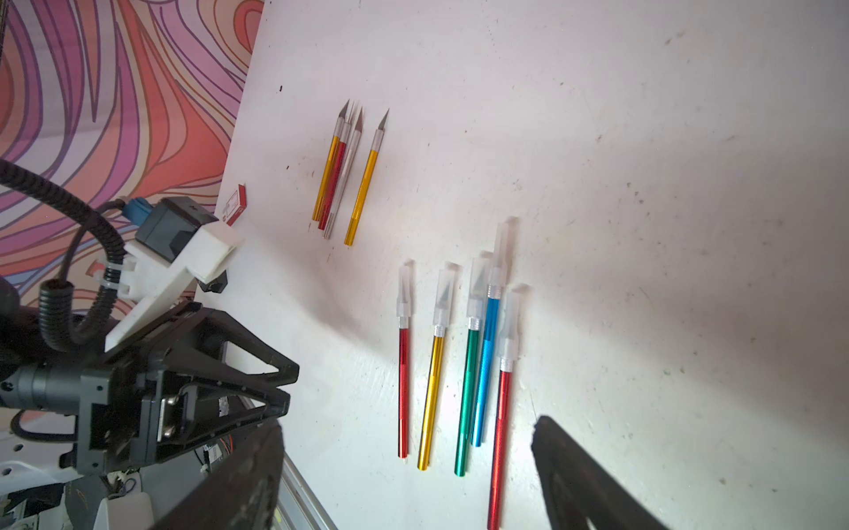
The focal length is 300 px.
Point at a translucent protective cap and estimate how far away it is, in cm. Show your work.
Pixel: (442, 293)
Edges: (440, 325), (447, 269)
Apparent size = sqrt((447 - 440)^2 + (325 - 269)^2) = 56 px
True size ≈ 4.0 cm
Distance from the camera = focal length * true size / apparent size = 300 * 4.0 / 56 = 21.4 cm
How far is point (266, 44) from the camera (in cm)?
51.4
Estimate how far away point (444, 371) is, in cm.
22.7
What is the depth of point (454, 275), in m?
0.228
